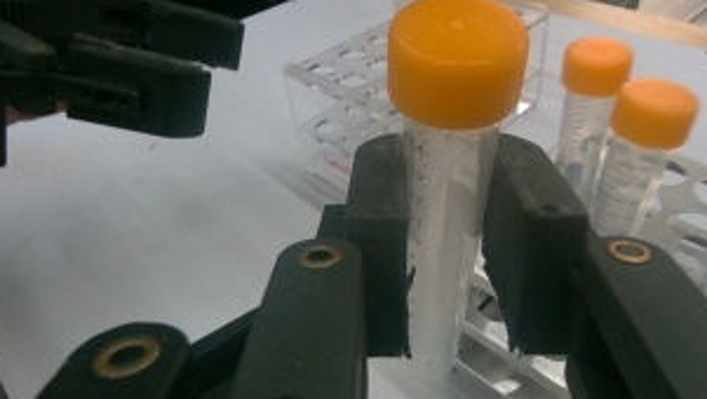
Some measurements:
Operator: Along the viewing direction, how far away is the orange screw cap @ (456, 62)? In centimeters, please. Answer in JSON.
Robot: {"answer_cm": 5.9}
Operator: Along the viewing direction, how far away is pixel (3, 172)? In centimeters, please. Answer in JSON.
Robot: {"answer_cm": 37.7}
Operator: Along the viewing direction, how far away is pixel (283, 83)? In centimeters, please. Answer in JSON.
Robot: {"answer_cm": 42.9}
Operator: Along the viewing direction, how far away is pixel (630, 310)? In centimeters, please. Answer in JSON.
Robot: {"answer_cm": 5.8}
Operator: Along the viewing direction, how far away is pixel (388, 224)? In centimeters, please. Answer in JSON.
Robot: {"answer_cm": 7.5}
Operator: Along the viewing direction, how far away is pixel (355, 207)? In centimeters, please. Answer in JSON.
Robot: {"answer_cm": 7.8}
